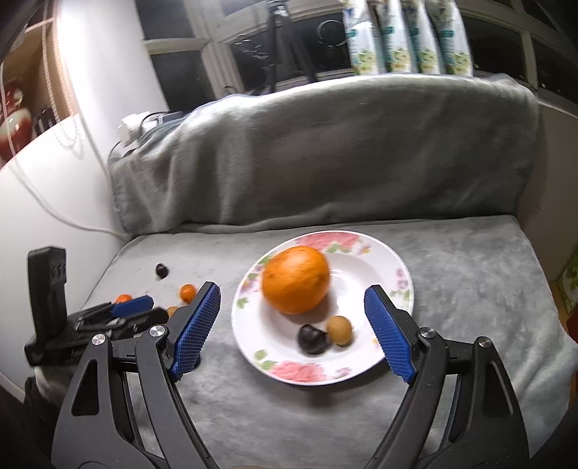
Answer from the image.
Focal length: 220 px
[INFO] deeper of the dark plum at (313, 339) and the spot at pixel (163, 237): spot at pixel (163, 237)
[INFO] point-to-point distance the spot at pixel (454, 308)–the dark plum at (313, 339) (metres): 0.145
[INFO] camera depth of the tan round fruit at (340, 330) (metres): 0.174
